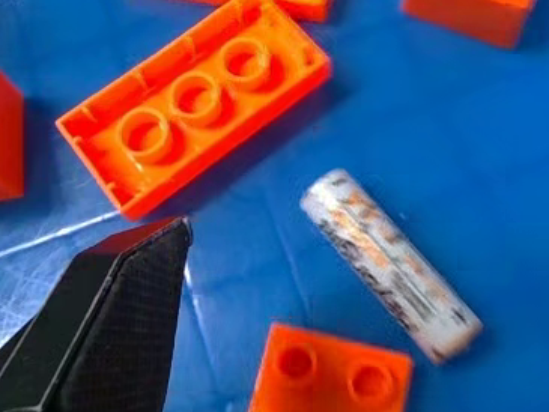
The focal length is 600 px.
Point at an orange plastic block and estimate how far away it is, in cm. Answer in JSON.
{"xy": [167, 119], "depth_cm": 14.4}
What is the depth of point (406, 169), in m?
0.146
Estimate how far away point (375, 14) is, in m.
0.163
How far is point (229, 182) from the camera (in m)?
0.146
